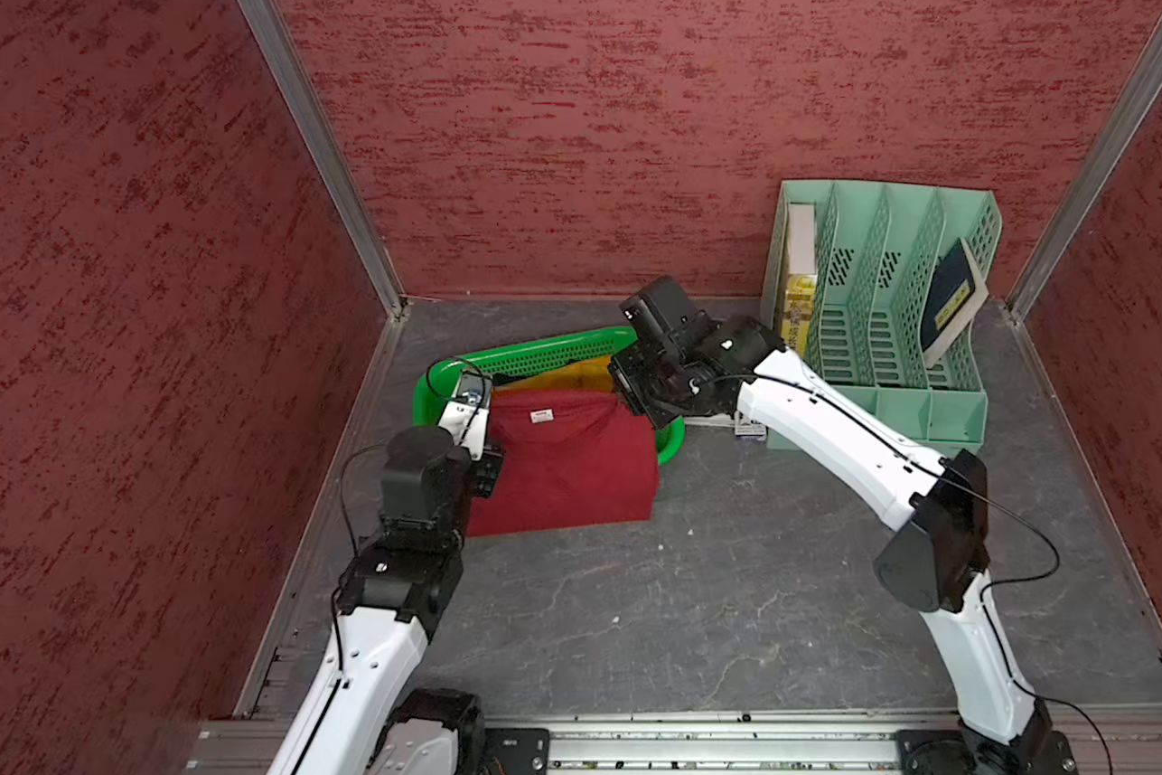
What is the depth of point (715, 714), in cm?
80.4
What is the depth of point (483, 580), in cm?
89.5
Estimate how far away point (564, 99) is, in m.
0.958
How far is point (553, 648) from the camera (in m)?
0.837
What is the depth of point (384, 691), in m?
0.495
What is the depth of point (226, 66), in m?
0.811
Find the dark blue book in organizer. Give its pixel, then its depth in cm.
(959, 289), 104.0 cm
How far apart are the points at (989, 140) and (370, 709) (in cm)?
106.9
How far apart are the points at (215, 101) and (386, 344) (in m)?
0.520
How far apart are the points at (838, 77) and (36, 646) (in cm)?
108.2
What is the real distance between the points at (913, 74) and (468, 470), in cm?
79.2
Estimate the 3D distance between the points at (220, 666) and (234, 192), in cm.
59.1
